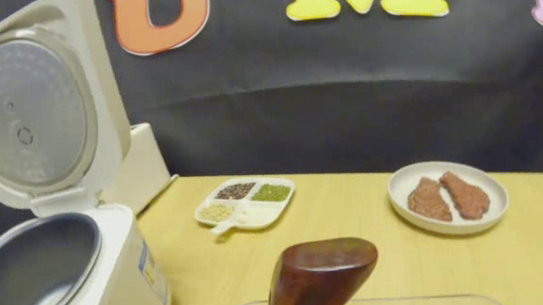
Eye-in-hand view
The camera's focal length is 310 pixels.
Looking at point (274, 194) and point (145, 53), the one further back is point (145, 53).
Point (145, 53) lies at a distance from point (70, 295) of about 68.7 centimeters.
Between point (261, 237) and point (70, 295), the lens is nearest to point (70, 295).
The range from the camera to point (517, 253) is 26.6 centimeters.
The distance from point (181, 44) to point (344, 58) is 37.8 centimeters.
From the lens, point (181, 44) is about 66.5 centimeters away.
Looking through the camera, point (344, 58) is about 59.5 centimeters away.
